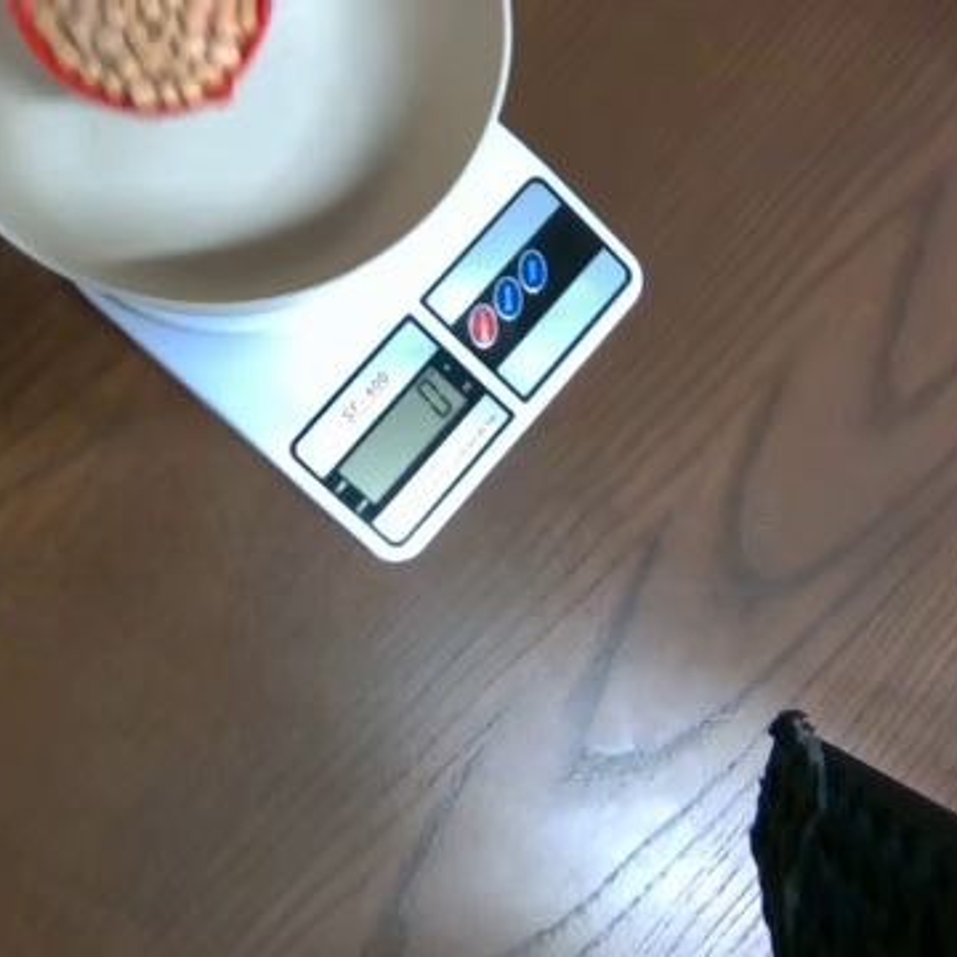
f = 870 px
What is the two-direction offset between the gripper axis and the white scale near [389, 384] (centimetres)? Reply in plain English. The alignment correction needed for the white scale near [389, 384] in the gripper's own frame is 1.1 centimeters to the right and 3.6 centimeters down.
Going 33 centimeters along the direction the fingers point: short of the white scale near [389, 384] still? No
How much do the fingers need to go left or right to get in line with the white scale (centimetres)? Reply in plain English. Centering the tool tip on the white scale calls for a sideways translation of 1.1 centimeters to the right.
